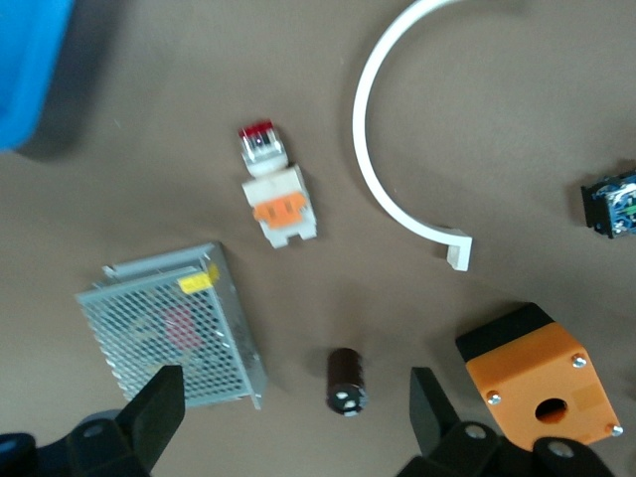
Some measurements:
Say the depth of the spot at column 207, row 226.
It's roughly 28.9 cm from the lens.
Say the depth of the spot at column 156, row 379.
It's roughly 13.5 cm from the lens.
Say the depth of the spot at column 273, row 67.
It's roughly 25.4 cm from the lens.
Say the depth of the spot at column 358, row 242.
It's roughly 28.9 cm from the lens.
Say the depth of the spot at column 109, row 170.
It's roughly 27.9 cm from the lens.
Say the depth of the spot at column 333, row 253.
It's roughly 29.2 cm from the lens.
